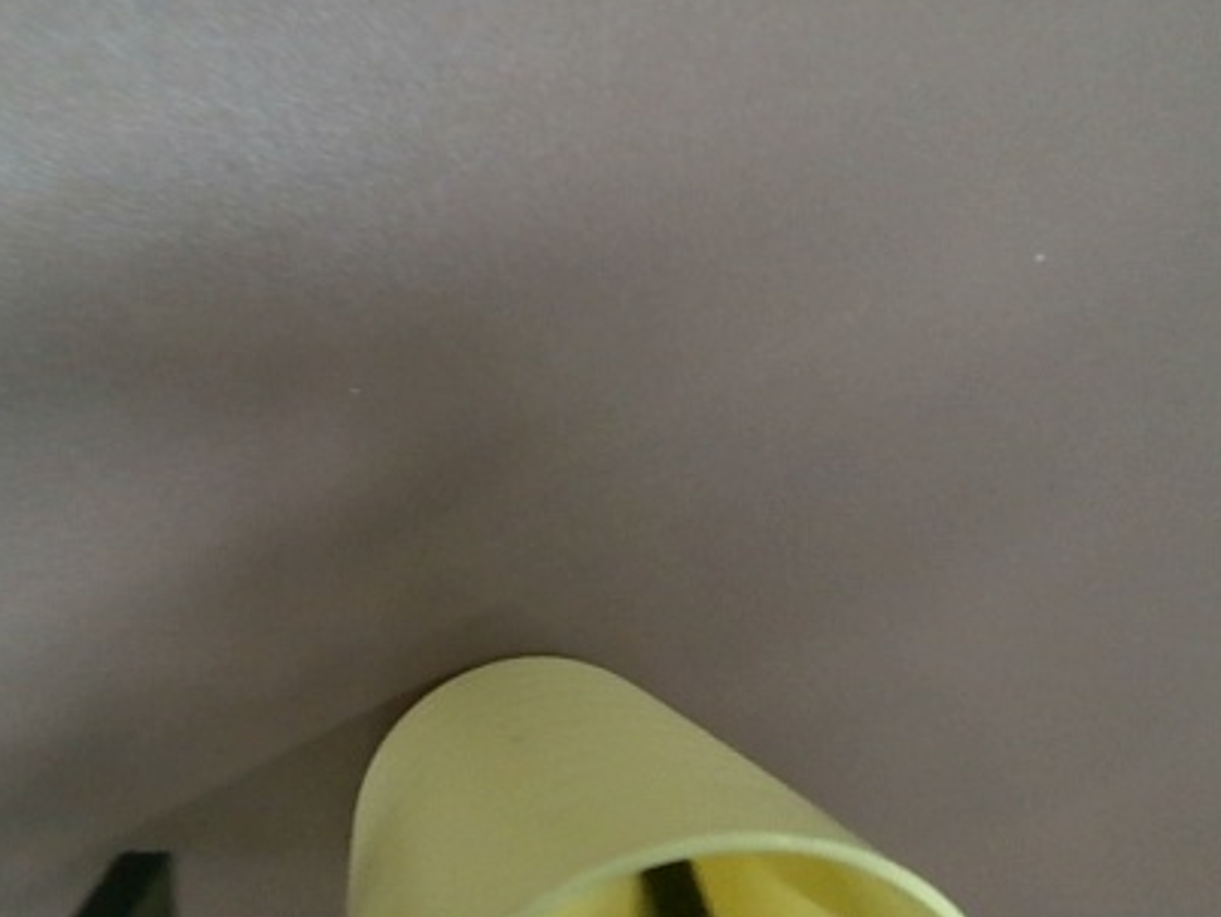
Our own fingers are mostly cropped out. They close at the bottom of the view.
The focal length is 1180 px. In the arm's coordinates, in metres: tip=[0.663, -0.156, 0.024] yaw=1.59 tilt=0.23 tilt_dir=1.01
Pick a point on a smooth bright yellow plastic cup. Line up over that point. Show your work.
Smooth bright yellow plastic cup: pixel (548, 891)
Where the gripper would land: (383, 810)
Gap right in the picture ≈ 0.010 m
Gap up in the picture ≈ 0.028 m, ignoring height (the point only appears below the landing spot because of the viewpoint)
Picture right, in the arm's axes = (cos(yaw), sin(yaw)) = (cos(1.59), sin(1.59)) = (-0.019, 1.000)
Picture up, in the arm's axes = (-sin(yaw), cos(yaw)) = (-1.000, -0.019)
Move = gap right · picture right + gap up · picture up = 0.010 · (-0.019, 1.000) + 0.028 · (-1.000, -0.019) = (-0.028, 0.009) m
Goal = tip + move = (0.663, -0.156) + (-0.028, 0.009) = (0.635, -0.147) m
Distance to move = √((-0.028)² + 0.009²) = 0.029 m
Lined up already (within 0.02 m)? 0.029 ≥ 0.02, so no
